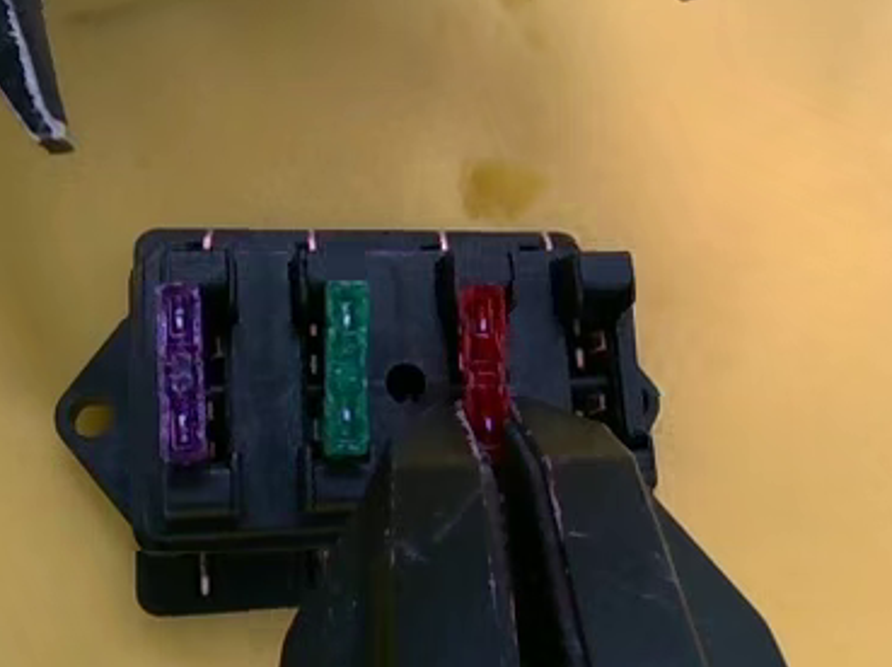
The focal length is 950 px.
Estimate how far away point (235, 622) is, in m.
0.129
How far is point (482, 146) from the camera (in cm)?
15.3
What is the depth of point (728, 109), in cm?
16.0
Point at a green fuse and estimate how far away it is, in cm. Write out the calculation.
Location: (349, 368)
Opposite edges: (344, 281), (344, 457)
Span in the image = 457 - 281 = 176 px
Physical span ≈ 2.2 cm
Distance from the camera = focal length × physical span / span in the image = 950 × 2.2 / 176 = 11.9 cm
